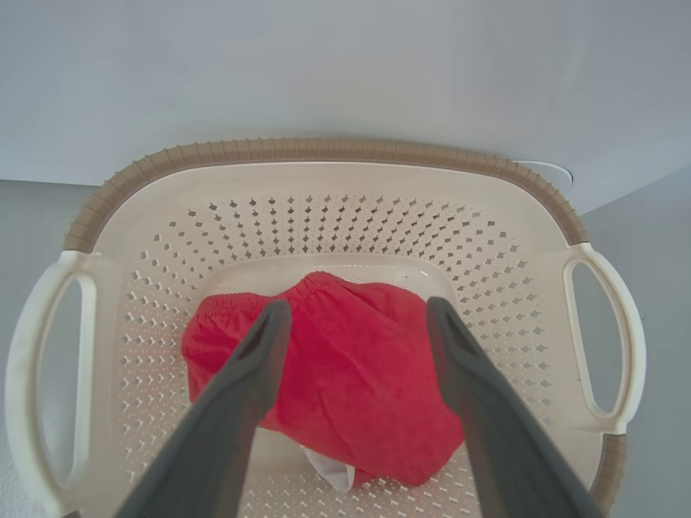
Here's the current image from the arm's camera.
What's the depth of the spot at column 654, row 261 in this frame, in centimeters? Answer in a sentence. The spot at column 654, row 261 sits 43.5 cm from the camera.
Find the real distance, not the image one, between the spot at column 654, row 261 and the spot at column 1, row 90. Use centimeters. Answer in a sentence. In the real scene, the spot at column 654, row 261 and the spot at column 1, row 90 are separated by 65.6 cm, point to point.
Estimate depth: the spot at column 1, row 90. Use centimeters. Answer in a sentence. In camera coordinates, the spot at column 1, row 90 has a depth of 20.3 cm.
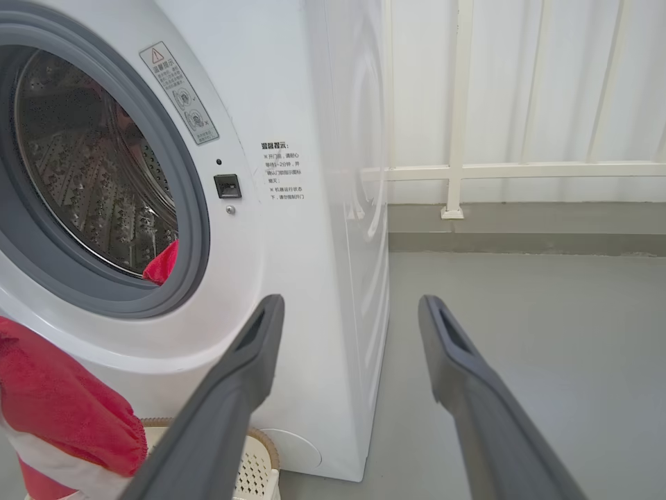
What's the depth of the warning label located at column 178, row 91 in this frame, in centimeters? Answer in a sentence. The warning label located at column 178, row 91 sits 29.1 cm from the camera.
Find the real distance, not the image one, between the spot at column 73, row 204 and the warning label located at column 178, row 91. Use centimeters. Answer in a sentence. In the real scene, the spot at column 73, row 204 and the warning label located at column 178, row 91 are separated by 42.6 cm, point to point.
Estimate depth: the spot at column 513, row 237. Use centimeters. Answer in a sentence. In camera coordinates, the spot at column 513, row 237 has a depth of 106.3 cm.
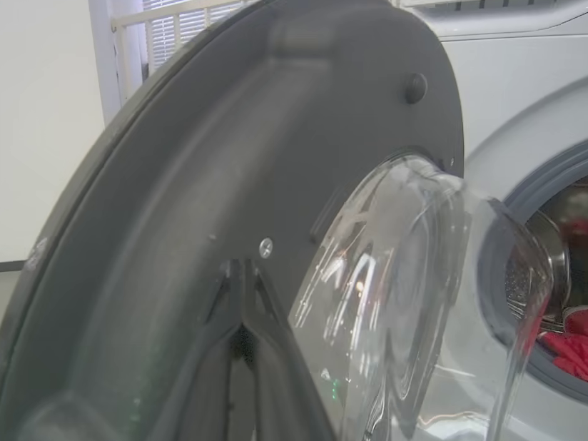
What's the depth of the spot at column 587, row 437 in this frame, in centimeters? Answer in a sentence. The spot at column 587, row 437 sits 46.5 cm from the camera.
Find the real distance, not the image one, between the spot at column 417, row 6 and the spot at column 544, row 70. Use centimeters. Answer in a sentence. In the real scene, the spot at column 417, row 6 and the spot at column 544, row 70 are separated by 14.9 cm, point to point.
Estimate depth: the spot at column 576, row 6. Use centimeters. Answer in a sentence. In camera coordinates, the spot at column 576, row 6 has a depth of 36.3 cm.
